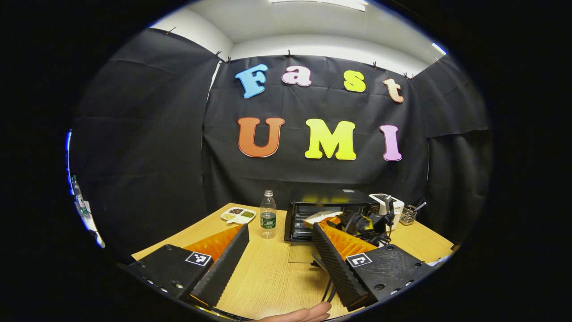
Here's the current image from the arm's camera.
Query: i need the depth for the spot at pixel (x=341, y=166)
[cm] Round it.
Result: 83 centimeters.
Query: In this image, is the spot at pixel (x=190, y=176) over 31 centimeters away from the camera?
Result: Yes.
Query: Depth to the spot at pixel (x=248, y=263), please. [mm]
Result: 311 millimeters.
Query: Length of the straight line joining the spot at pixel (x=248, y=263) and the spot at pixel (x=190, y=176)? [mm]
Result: 685 millimeters.
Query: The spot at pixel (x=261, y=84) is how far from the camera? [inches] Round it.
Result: 35 inches.
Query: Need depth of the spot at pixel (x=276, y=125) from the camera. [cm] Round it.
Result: 87 centimeters.
